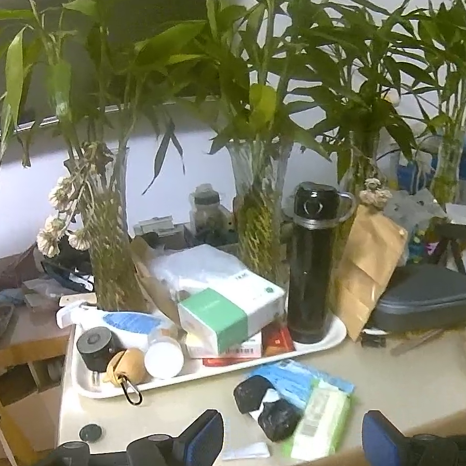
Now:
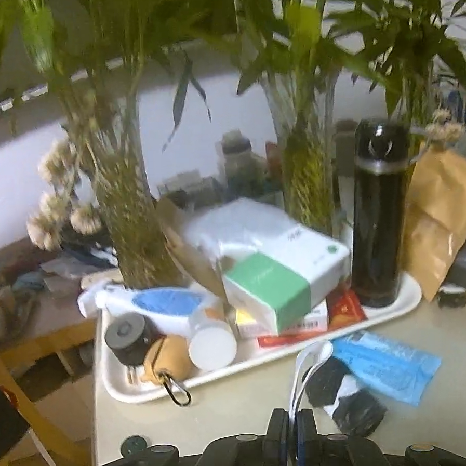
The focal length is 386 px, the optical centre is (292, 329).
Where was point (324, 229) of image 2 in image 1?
[269, 275]
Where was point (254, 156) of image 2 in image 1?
[222, 209]
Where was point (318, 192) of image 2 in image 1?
[267, 244]
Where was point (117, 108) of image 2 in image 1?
[111, 155]
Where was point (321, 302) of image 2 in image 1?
[257, 333]
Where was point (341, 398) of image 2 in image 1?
[265, 404]
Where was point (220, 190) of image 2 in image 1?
[189, 236]
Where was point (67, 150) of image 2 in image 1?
[70, 185]
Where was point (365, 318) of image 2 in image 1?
[294, 349]
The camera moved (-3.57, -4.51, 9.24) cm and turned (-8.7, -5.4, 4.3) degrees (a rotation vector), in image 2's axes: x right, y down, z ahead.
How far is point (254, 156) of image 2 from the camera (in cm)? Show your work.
In image 1: (222, 209)
Lens distortion: too large to triangulate
Depth ≈ 84.7 cm
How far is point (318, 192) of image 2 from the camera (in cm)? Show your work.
In image 1: (267, 244)
Lens distortion: too large to triangulate
Depth ≈ 52.7 cm
